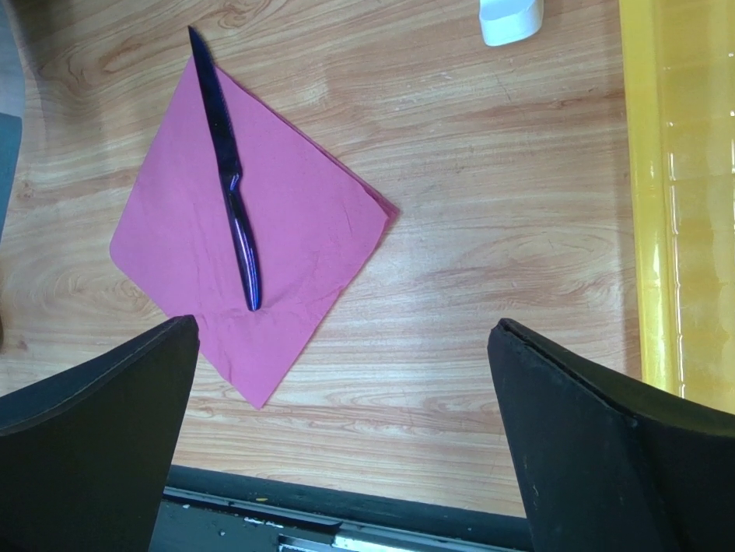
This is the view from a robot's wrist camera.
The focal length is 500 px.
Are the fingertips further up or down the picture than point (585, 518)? Up
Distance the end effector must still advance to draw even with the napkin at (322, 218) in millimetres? 168 millimeters
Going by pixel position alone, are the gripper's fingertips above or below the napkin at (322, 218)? Below
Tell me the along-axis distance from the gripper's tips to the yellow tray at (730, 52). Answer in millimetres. 149 millimeters
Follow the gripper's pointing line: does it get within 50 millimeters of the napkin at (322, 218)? No
